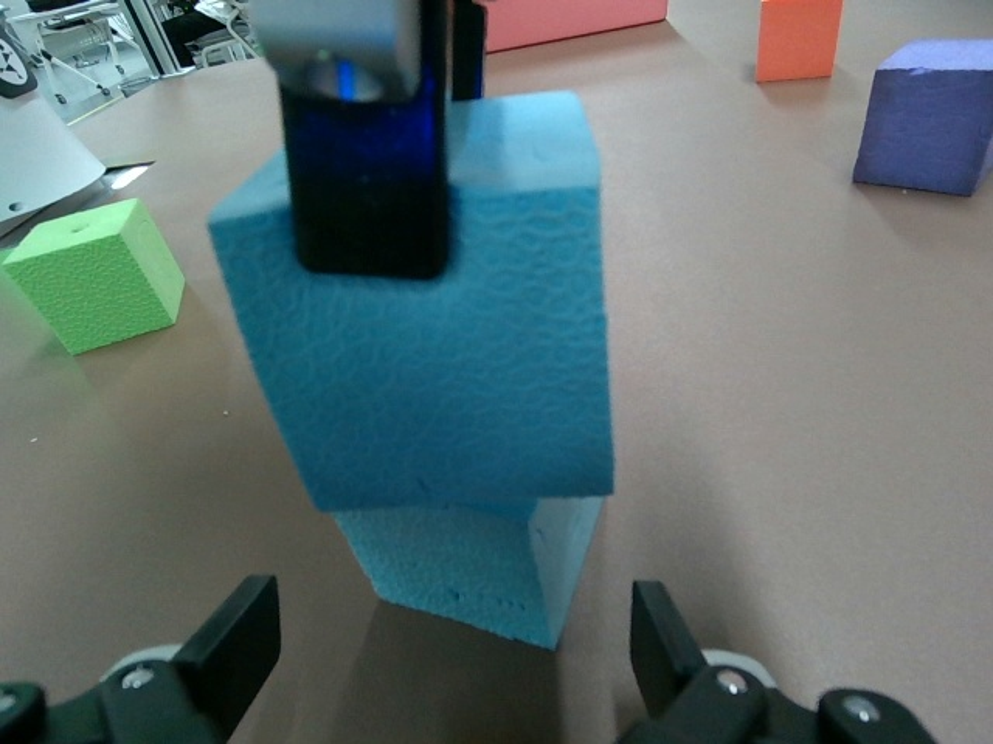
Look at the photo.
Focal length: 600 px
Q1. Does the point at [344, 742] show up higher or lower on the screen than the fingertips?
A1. lower

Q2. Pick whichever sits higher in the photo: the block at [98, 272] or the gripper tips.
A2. the block at [98, 272]

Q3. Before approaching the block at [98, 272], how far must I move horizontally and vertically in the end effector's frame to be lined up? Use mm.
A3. 204 left; 96 up

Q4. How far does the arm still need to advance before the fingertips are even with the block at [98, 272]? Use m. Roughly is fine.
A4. 0.17

